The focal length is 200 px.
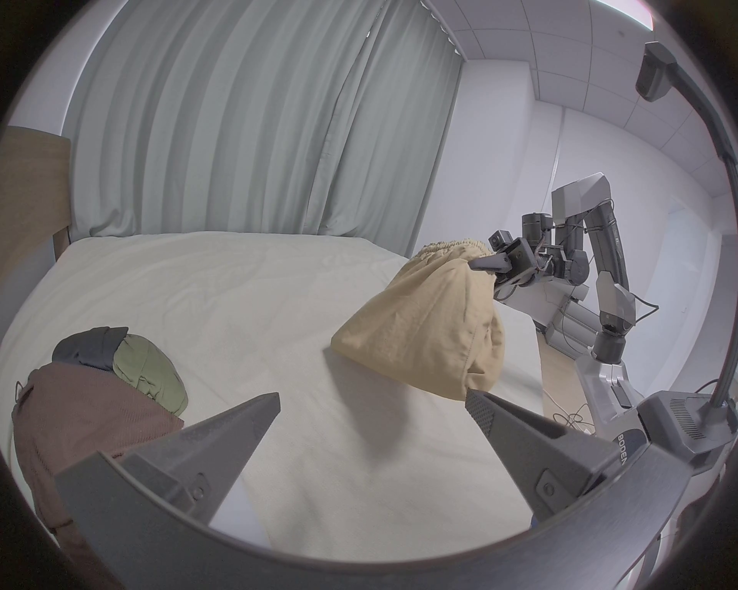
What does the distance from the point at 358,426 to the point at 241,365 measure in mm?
202

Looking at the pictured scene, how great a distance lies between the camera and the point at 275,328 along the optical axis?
375 millimetres

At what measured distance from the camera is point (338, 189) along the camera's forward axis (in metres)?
1.333

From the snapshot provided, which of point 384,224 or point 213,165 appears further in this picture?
point 384,224

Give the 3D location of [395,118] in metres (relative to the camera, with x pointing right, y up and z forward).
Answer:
(0.214, 1.428, 1.275)

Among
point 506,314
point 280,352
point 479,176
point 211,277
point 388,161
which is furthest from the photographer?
point 479,176

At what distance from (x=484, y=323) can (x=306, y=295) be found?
44.4 centimetres

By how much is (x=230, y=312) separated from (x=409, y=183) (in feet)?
6.249

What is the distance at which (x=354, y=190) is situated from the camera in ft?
4.607

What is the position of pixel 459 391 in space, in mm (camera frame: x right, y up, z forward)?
(85, -90, 166)

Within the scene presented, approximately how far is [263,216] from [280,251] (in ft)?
1.379

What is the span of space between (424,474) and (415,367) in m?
0.151

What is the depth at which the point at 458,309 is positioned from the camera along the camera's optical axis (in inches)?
8.25

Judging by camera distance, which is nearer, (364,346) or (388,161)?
(364,346)

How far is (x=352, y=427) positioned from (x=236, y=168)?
1.221 meters

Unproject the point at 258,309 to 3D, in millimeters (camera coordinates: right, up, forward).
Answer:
(-247, -30, 415)

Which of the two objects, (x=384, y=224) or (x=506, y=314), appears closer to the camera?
(x=506, y=314)

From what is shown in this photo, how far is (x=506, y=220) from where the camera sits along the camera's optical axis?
2054mm

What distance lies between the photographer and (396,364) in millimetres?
224

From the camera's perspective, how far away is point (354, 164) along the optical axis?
4.228 feet

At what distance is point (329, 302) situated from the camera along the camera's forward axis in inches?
21.02

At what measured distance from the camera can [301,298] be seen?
20.24 inches

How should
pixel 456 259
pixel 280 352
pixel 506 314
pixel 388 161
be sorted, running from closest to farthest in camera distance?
1. pixel 456 259
2. pixel 280 352
3. pixel 506 314
4. pixel 388 161
